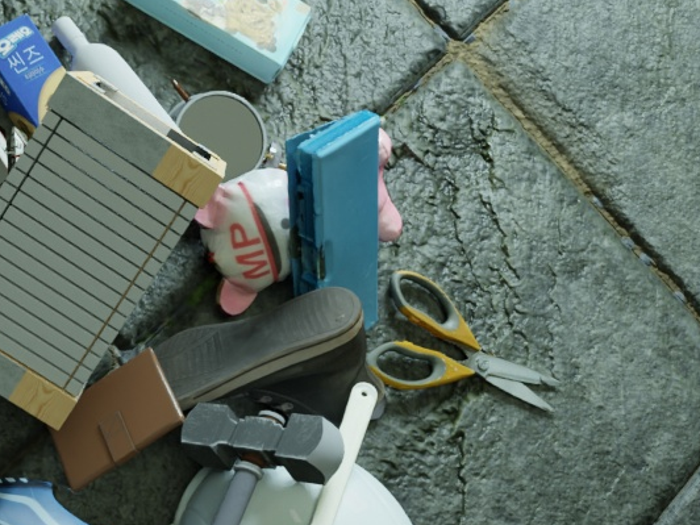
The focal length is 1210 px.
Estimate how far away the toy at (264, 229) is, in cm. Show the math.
Edge pixels: (203, 242), (391, 152)
True span across the line of sight ~ 19.9 cm
Apparent span = sqrt((391 - 203)**2 + (242 - 152)**2) = 208 px
Depth = focal length * true span / apparent span = 1210 * 19.9 / 208 = 115.8 cm
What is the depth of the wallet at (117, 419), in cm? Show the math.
Edge pixels: (59, 459), (170, 385)
True span across the line of sight ~ 11.8 cm
Apparent span = sqrt((170 - 59)**2 + (459 - 385)**2) = 133 px
Depth = focal length * true span / apparent span = 1210 * 11.8 / 133 = 107.4 cm
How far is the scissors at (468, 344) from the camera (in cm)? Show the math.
Edge pixels: (366, 356), (552, 410)
True span across the line of sight ~ 19.8 cm
Apparent span = sqrt((552 - 366)**2 + (410 - 356)**2) = 194 px
Depth = focal length * true span / apparent span = 1210 * 19.8 / 194 = 123.5 cm
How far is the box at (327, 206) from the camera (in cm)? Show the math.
Edge pixels: (370, 111), (367, 327)
True span across the line of sight ~ 19.9 cm
Apparent span = sqrt((370 - 367)**2 + (327 - 111)**2) = 216 px
Depth = focal length * true span / apparent span = 1210 * 19.9 / 216 = 111.5 cm
